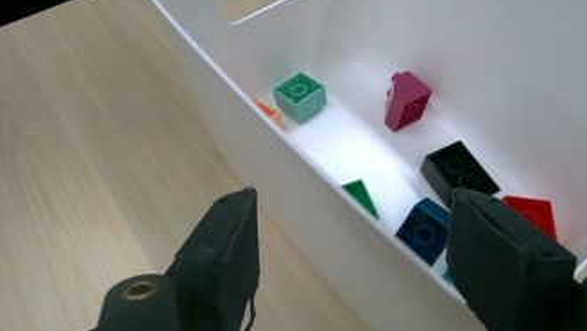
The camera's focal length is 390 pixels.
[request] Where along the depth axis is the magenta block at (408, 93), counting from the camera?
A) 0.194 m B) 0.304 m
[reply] B
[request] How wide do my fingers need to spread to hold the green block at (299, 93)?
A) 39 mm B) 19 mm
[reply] A
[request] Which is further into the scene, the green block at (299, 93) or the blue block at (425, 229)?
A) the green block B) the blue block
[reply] A
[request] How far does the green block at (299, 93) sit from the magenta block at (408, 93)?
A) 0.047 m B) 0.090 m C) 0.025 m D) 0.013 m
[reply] B
